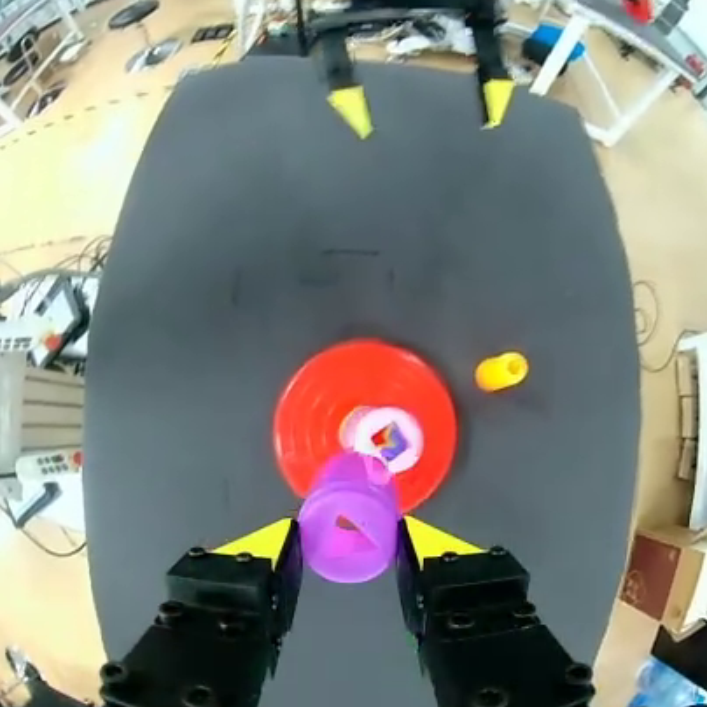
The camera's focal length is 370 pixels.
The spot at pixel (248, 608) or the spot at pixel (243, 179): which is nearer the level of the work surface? the spot at pixel (243, 179)
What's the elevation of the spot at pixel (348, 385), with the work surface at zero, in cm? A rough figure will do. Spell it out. two centimetres
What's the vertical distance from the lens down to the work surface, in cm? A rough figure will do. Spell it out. thirty-six centimetres
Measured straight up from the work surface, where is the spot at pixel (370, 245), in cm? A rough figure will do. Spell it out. zero centimetres
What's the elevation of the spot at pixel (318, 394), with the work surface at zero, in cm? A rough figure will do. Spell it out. two centimetres
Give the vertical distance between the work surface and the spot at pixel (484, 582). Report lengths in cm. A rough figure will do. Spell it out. twenty-eight centimetres
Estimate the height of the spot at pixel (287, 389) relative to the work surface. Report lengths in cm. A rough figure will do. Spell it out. two centimetres
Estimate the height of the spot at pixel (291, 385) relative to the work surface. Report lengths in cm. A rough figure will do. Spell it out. two centimetres
